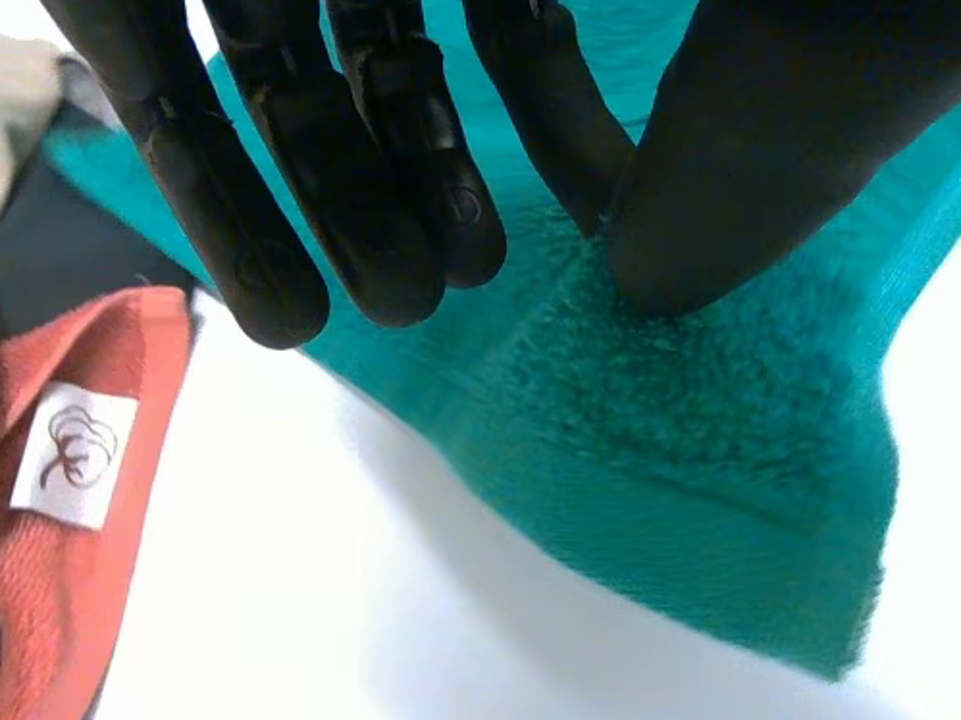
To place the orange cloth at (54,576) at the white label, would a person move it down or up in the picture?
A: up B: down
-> A
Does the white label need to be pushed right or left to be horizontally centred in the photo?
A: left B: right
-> B
